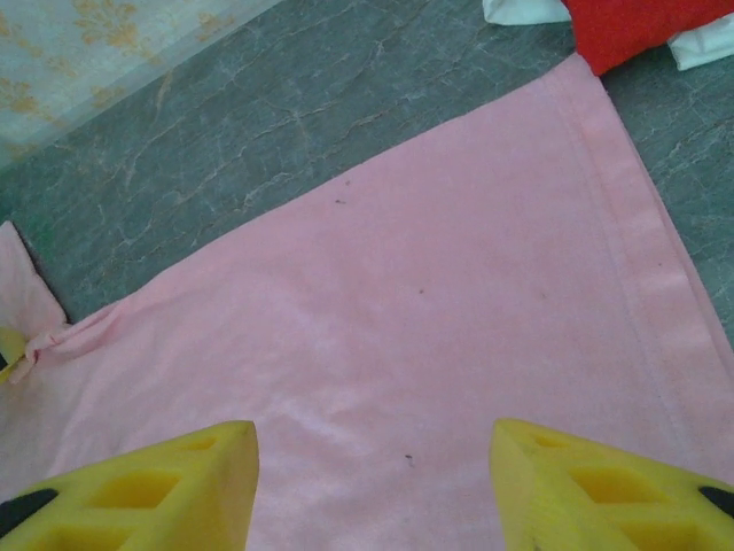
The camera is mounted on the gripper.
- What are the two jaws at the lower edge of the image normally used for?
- They are normally used for grasping and holding objects.
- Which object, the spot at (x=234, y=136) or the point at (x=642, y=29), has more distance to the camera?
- the spot at (x=234, y=136)
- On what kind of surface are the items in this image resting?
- A dark grey-green, marble-patterned surface.
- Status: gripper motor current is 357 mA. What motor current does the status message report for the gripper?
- The reported gripper motor current is 357 mA.
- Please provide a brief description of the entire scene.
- A large piece of pink fabric lies spread across a dark, veined surface, with two yellow gripper jaws extending over it from below. Part of a second yellow gripper appears to pinch the fabric at the left edge. Red and white material is visible at the upper right, and a pale surface with a golden floral pattern occupies the upper left corner.
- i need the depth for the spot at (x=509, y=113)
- 22.7 centimetres
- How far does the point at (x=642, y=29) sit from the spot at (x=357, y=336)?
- 18.5 centimetres
